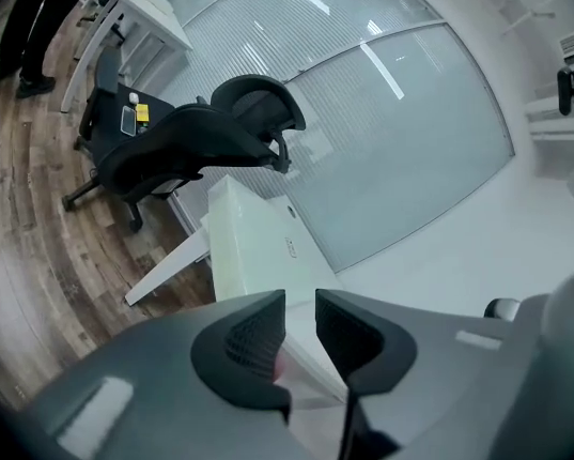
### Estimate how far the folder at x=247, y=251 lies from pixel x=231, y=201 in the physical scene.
0.091 m

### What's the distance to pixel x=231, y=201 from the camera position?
0.261 m

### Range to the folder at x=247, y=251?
0.229 m

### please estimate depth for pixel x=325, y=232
0.882 m

